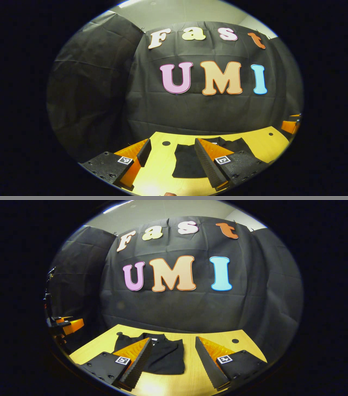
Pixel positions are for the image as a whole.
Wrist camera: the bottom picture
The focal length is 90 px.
Find the real distance, not the image one, between point (237, 274) and the garment at (160, 356). [centimetres]
Answer: 77.2cm
Is the garment at (160, 356) at a shallower depth than point (237, 274)?
Answer: Yes.
Looking at this photo, would you say point (228, 276) is nearer to the camera than point (160, 269)?
Answer: Yes.
Which is further off, point (231, 301) or point (175, 328)?
Answer: Point (175, 328) is more distant.
What's the range from the camera to point (104, 337) in centimetres?
Answer: 46.3cm or so.
Looking at this photo, what's the depth of point (167, 353) in centimetres?
Answer: Point (167, 353) sits about 37.3cm away.
Please give distance of point (104, 337) from point (228, 276). [centimetres]
Answer: 103.1cm or so.
Point (167, 353) and point (175, 328): distance in centimetres?
Answer: Around 37.8cm.
